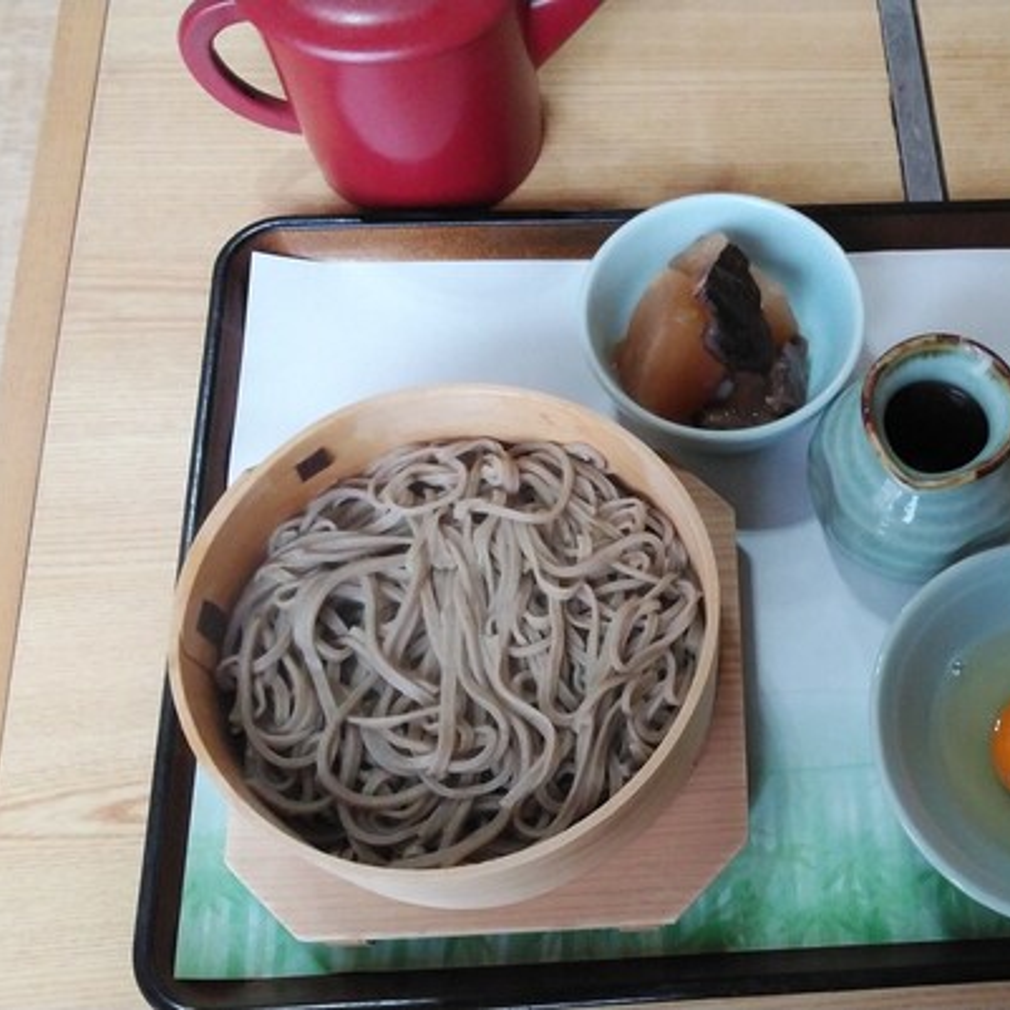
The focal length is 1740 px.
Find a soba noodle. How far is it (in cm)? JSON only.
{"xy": [459, 651], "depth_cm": 54.1}
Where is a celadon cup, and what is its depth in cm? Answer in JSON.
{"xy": [910, 492], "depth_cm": 53.4}
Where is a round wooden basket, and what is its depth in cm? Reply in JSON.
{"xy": [351, 457], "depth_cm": 55.5}
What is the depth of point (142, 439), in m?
0.606
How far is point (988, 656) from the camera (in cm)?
57.0
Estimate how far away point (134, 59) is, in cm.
66.9
